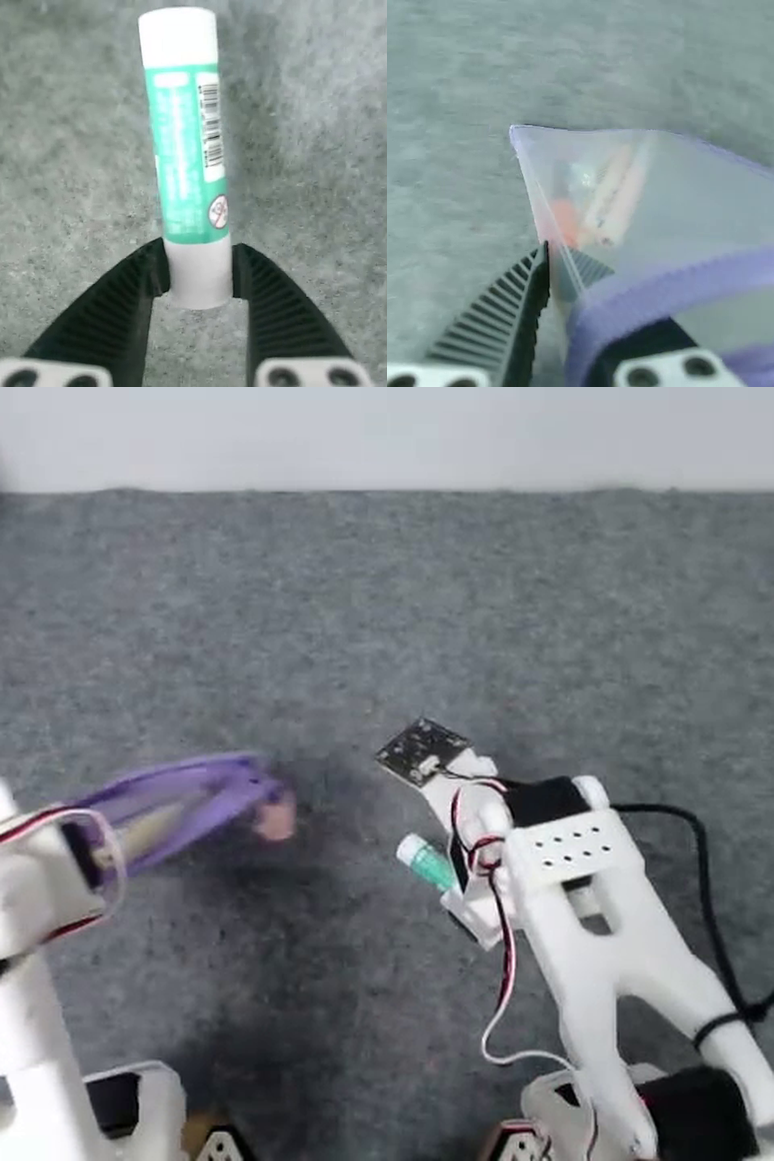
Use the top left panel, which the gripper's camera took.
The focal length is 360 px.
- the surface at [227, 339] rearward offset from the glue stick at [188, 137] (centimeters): 7.8
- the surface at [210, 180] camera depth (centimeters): 11.1
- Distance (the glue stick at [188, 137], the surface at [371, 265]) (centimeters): 11.3
